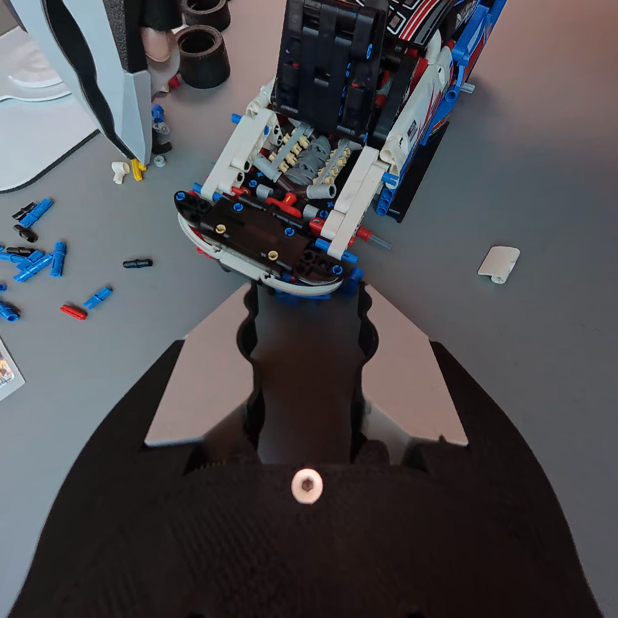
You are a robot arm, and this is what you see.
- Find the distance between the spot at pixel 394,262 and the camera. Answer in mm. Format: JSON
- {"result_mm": 168}
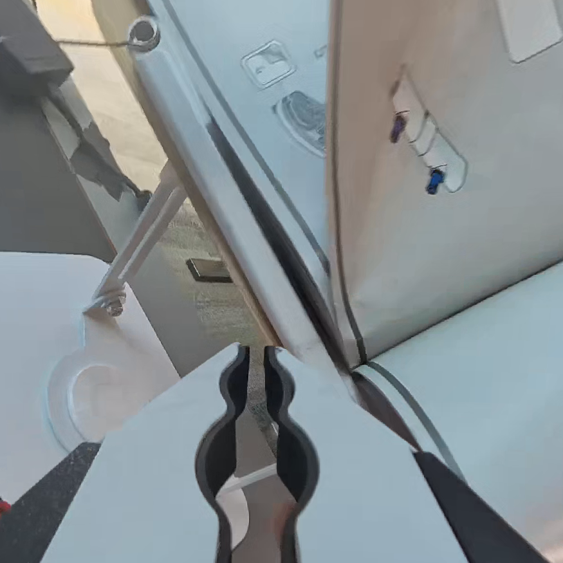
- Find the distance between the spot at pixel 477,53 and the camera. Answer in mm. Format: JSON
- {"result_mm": 180}
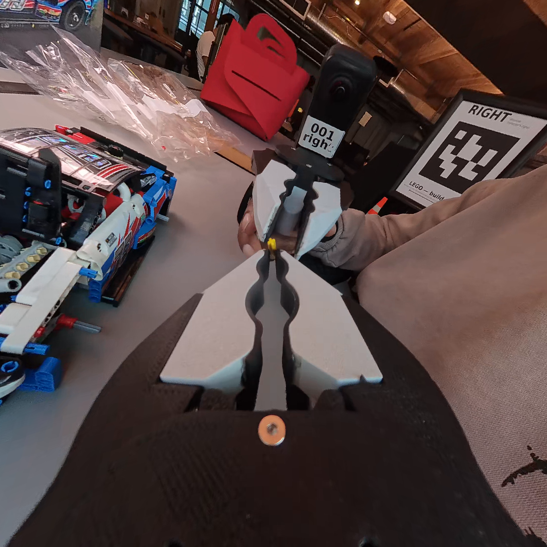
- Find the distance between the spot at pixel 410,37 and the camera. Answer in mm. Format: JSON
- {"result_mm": 4374}
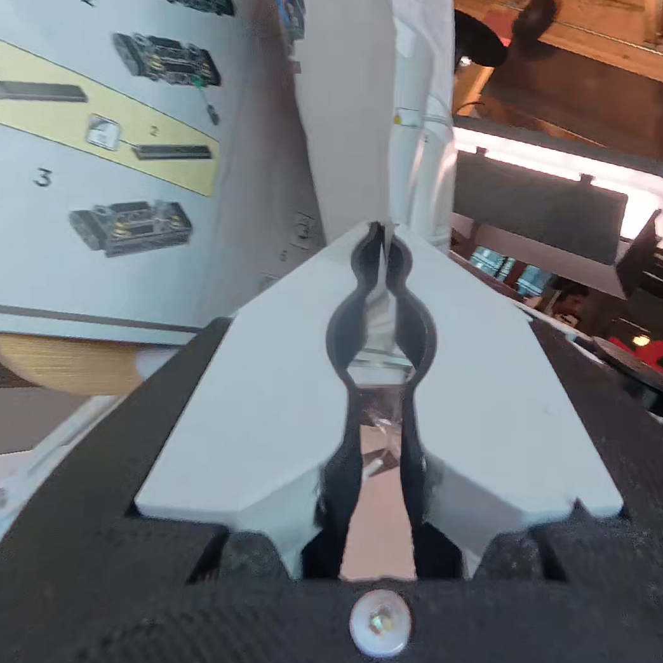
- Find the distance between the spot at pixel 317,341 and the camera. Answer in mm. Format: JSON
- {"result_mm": 92}
